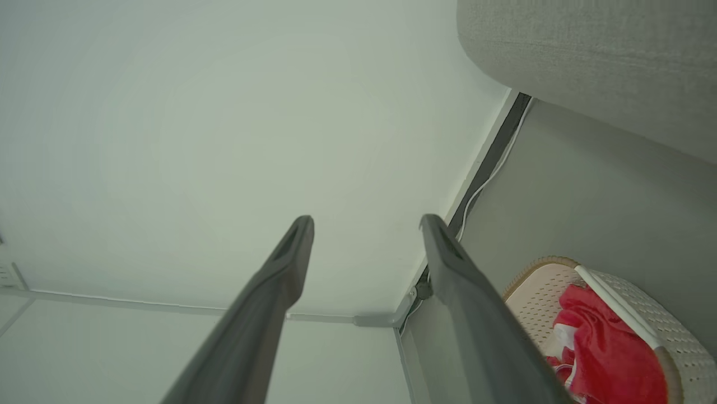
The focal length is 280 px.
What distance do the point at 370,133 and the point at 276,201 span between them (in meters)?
0.27

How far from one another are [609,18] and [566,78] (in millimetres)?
60

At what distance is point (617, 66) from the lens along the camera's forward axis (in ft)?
0.52

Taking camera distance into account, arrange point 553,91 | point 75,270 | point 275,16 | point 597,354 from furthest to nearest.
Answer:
1. point 75,270
2. point 275,16
3. point 597,354
4. point 553,91

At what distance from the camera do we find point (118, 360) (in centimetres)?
64.9

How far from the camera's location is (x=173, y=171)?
576 millimetres

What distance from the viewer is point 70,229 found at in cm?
61.6

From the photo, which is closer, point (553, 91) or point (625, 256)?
point (553, 91)

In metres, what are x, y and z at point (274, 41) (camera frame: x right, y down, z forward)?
(-0.144, -0.274, 0.475)

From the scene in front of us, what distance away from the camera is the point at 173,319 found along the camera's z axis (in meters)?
0.76

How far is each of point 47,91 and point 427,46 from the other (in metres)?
0.69

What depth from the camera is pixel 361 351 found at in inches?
32.13

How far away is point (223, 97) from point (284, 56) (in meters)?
0.14

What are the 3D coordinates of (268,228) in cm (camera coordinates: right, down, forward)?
(-22.2, 6.8, 69.0)

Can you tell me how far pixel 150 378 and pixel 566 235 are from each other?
36.78 inches

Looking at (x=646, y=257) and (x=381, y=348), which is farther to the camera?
(x=381, y=348)

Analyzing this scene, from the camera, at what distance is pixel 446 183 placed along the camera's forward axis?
0.68 m

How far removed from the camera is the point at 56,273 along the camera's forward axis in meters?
0.68

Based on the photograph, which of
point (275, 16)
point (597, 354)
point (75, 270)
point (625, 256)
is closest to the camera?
point (597, 354)

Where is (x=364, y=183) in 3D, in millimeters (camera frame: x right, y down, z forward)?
(16, -40, 655)

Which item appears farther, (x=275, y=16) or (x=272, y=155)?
(x=272, y=155)

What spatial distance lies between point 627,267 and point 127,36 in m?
0.84

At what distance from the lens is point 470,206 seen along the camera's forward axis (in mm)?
713
